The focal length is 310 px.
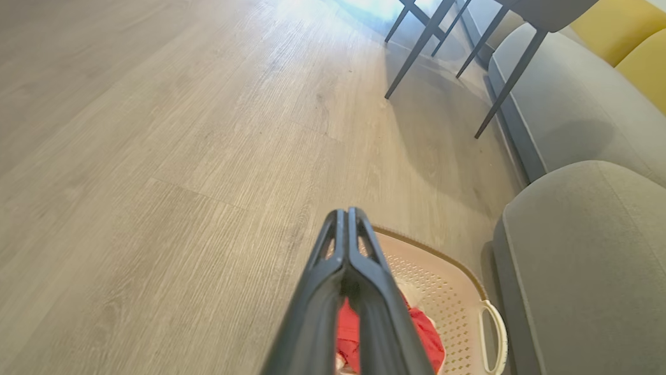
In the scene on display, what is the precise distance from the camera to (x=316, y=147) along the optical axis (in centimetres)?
81.9

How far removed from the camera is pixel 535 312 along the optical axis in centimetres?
54.3

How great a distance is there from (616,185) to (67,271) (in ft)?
3.010

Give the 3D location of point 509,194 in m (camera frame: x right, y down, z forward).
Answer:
(0.589, 0.022, 0.998)

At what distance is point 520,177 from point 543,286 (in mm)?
657

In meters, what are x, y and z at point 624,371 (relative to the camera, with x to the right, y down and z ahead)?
(0.398, 0.254, 0.388)

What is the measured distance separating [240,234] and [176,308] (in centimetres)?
16.0

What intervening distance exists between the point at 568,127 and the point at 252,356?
1.105 meters

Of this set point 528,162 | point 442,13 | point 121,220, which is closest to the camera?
point 121,220

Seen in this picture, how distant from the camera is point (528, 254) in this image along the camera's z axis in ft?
1.982

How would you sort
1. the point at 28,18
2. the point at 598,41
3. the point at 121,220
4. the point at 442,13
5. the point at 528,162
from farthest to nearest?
the point at 598,41
the point at 528,162
the point at 442,13
the point at 28,18
the point at 121,220

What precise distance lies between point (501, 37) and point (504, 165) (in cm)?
93.9

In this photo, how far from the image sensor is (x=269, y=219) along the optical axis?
63.6 cm

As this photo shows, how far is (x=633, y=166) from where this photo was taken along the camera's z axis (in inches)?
28.50

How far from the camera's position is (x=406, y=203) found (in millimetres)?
805

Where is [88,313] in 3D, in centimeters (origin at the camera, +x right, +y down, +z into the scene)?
(-32.9, 16.9, 43.3)

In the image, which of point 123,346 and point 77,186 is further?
point 77,186

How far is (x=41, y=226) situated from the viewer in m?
0.484

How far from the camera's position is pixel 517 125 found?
1.186 metres

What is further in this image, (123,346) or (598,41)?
(598,41)

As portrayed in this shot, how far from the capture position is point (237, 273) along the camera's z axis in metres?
0.540

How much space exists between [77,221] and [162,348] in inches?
9.67

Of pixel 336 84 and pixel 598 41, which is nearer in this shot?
pixel 336 84
